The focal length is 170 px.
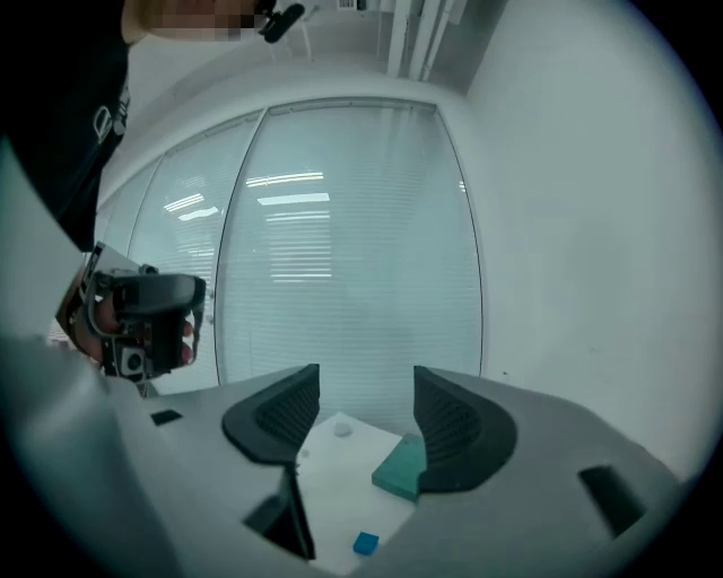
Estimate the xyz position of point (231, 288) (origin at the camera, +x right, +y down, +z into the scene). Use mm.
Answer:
(-554, 5, 609)

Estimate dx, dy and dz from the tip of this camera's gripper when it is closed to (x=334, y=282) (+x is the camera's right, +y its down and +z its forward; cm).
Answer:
(-9.5, -7.0, 50.3)

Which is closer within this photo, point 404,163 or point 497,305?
point 497,305

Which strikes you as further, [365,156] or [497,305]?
[365,156]

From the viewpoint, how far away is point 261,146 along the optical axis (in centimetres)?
69.4

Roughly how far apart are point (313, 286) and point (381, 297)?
250mm

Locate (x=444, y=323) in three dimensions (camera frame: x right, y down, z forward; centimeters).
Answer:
(30.1, 13.4, 58.6)

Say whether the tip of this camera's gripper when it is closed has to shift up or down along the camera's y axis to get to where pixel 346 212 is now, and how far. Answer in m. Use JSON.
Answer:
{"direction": "up", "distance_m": 0.349}

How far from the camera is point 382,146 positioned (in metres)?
0.689

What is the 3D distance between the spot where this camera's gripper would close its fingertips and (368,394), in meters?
0.573

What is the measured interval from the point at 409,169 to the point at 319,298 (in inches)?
27.06

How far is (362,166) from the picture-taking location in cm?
66.9

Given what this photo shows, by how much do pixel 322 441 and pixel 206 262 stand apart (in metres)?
0.847

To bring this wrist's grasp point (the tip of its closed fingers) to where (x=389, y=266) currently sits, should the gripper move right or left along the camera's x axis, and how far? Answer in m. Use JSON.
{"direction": "right", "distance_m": 0.102}

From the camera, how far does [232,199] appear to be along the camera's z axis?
63.9 cm

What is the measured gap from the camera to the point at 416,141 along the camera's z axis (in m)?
0.700

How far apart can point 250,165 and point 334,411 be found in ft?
3.995

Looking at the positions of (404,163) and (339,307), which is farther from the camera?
(404,163)

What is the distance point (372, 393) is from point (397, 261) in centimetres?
49.8

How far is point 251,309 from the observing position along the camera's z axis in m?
0.600

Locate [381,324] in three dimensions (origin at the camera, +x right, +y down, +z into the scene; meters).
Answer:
(0.064, 0.132, 0.591)

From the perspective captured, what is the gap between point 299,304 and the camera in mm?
602

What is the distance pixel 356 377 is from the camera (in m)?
0.572

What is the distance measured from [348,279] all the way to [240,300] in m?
0.456

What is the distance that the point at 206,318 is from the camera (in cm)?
57.9
